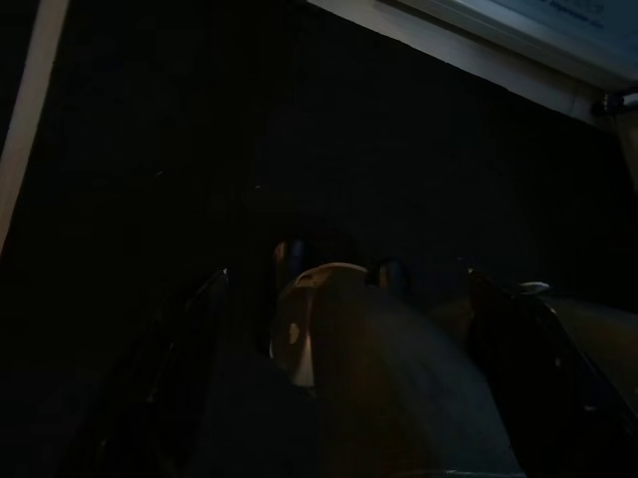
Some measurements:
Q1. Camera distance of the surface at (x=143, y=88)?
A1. Close to 23.0 inches.

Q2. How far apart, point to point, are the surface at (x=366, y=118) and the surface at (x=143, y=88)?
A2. They're about 13.4 inches apart.

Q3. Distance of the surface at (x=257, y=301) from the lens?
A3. It's roughly 24.2 inches from the lens.

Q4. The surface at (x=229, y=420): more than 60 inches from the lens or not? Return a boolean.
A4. false

